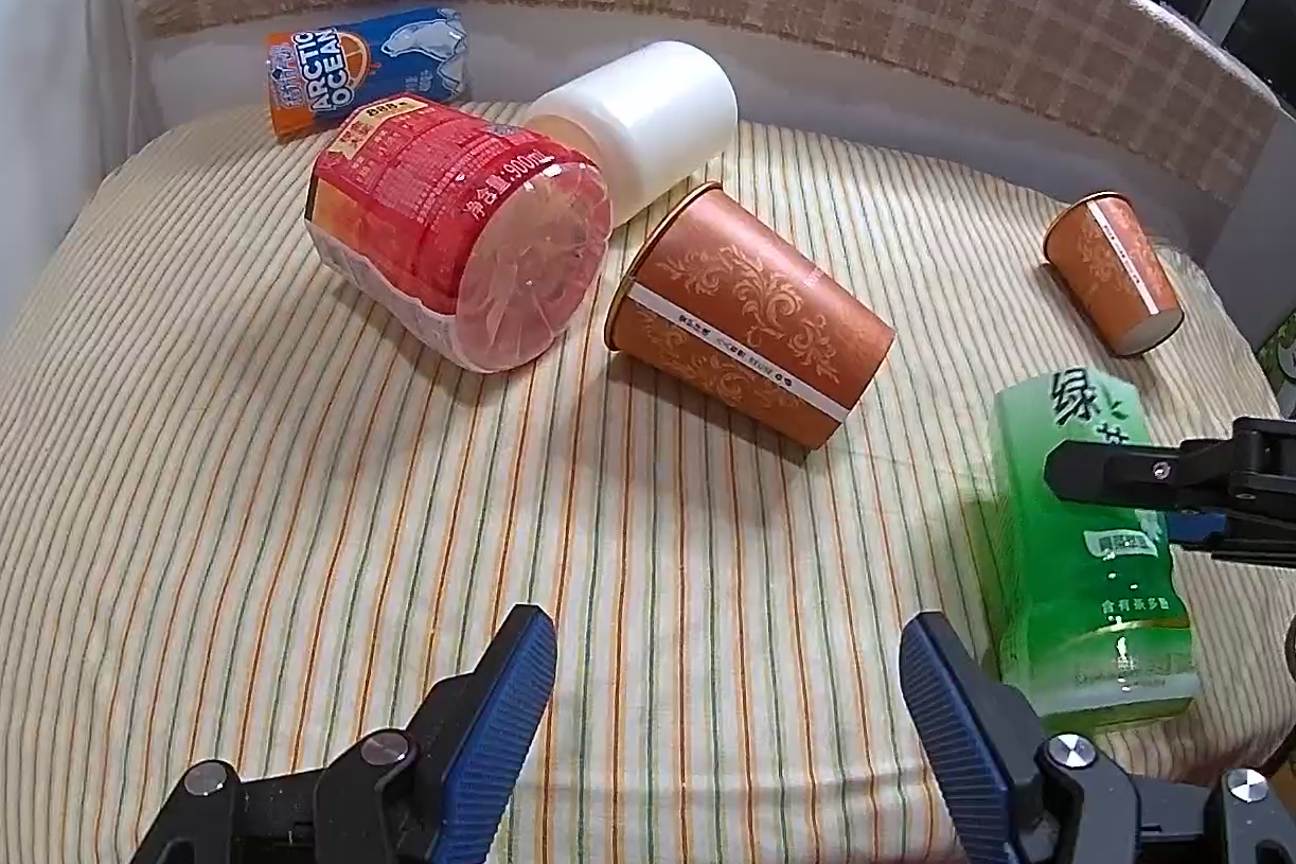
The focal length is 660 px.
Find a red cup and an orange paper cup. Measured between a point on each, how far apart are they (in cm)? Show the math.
Red cup: at (461, 235), depth ~ 16.8 cm
Orange paper cup: at (752, 315), depth ~ 20.0 cm
Offset across the image ~ 8.6 cm
Depth offset = 20.0 - 16.8 = 3.2 cm
Distance = sqrt(offset across the image**2 + depth offset**2) = sqrt(8.6**2 + 3.2**2) = 9.2 cm
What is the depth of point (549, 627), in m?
0.114
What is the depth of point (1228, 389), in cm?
35.7
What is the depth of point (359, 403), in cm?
20.6
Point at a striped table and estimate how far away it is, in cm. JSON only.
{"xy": [297, 463], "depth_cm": 18.6}
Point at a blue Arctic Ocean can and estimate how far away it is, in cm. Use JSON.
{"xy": [366, 66], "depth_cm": 27.6}
